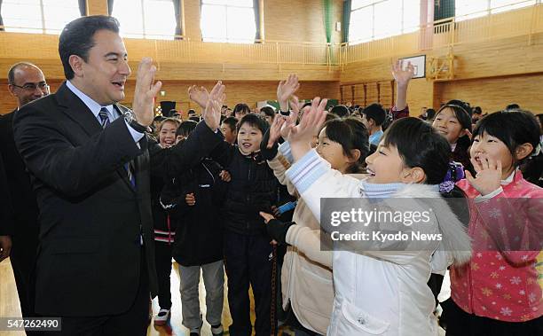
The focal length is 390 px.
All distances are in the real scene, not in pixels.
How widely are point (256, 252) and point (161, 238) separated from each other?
1105 mm

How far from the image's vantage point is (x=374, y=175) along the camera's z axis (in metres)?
1.56

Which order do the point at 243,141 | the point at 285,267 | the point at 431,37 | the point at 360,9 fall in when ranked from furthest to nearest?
1. the point at 360,9
2. the point at 431,37
3. the point at 243,141
4. the point at 285,267

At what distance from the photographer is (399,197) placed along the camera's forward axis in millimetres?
1317

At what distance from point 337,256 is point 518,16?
1346 centimetres

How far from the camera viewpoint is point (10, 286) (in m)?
4.16

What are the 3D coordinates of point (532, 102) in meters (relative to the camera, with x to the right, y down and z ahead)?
(7.47, -1.88, 11.06)

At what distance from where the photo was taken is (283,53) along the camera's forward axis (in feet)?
57.4

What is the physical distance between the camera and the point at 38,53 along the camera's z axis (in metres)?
13.9

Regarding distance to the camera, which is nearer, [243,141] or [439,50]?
[243,141]

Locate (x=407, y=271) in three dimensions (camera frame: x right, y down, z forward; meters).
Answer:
(0.48, 0.37, 1.37)

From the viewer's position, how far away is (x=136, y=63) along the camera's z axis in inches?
561

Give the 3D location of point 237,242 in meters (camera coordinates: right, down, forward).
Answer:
(-0.26, 0.56, 2.91)

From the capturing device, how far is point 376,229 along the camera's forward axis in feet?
4.06

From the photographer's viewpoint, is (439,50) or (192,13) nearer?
(439,50)

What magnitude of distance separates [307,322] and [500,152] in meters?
1.31

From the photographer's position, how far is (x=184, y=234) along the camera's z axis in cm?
308

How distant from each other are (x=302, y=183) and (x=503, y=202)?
109 centimetres

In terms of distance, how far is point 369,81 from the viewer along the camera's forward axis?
16.3m

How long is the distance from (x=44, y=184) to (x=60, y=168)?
299 mm

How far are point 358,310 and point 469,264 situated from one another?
2.83 feet

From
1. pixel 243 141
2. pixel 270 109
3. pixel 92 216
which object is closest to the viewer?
pixel 92 216

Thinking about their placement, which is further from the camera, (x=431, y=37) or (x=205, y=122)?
(x=431, y=37)
